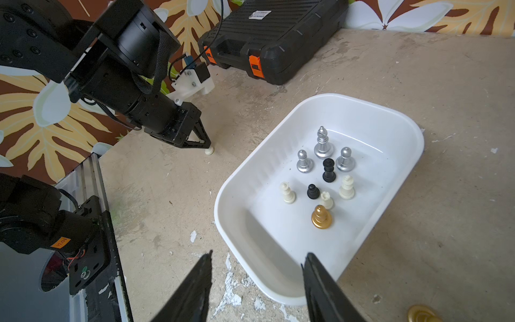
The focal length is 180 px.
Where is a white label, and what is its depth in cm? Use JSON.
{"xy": [258, 15], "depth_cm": 51.6}
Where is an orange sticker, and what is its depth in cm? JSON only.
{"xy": [63, 240], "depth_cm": 32.1}
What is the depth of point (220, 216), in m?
0.230
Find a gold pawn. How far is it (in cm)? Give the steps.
Position in the image: (320, 216)
Edge pixels: (314, 211), (329, 226)
Apparent size = sqrt((329 - 314)**2 + (226 - 211)**2) = 21 px
Real size ~ 2.8 cm
Depth = focal length * real size / apparent size = 180 * 2.8 / 21 = 24.0 cm
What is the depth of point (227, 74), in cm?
55.4
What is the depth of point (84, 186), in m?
0.494
